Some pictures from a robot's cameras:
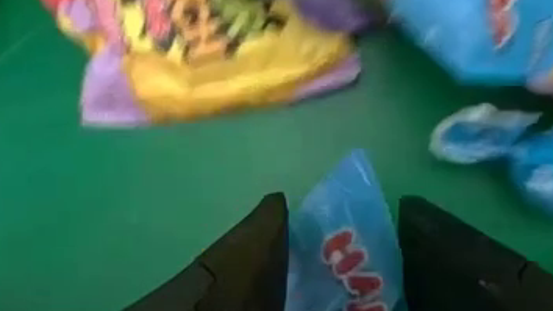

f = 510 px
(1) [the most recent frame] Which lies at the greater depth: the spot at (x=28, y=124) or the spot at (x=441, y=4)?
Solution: the spot at (x=28, y=124)
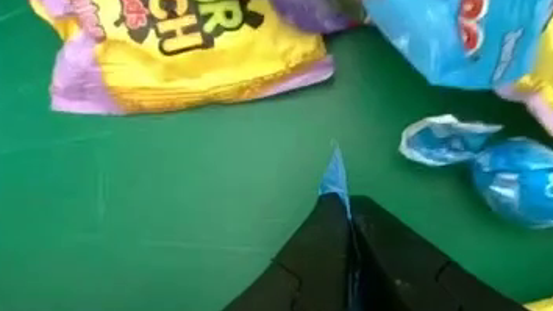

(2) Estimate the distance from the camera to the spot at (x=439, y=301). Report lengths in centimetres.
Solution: 6.3 cm
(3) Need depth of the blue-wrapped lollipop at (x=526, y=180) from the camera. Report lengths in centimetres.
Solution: 10.8 cm
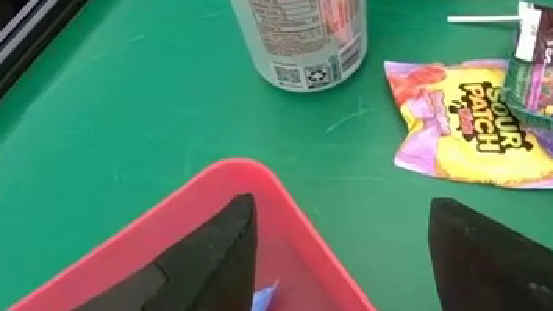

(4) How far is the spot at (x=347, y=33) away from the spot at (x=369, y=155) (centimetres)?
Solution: 6.3 cm
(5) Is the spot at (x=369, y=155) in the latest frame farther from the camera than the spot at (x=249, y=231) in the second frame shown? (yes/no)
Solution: yes
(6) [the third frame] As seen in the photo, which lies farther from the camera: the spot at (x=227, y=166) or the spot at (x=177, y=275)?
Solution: the spot at (x=227, y=166)
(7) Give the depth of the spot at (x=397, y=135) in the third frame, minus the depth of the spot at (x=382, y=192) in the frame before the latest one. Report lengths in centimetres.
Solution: 13.3 cm
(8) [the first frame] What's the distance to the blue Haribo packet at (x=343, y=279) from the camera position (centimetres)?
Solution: 11.9 cm
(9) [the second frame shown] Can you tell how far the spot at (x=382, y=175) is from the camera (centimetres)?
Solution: 12.8 cm
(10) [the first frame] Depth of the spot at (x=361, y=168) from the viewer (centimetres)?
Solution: 12.5 cm
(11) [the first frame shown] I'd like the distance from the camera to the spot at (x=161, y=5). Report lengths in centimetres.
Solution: 12.5 cm
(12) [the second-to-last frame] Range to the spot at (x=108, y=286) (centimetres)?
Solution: 13.1 cm
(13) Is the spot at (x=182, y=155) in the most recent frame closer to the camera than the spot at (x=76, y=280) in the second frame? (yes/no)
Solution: no
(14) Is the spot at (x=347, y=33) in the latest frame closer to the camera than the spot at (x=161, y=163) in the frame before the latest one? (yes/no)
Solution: no
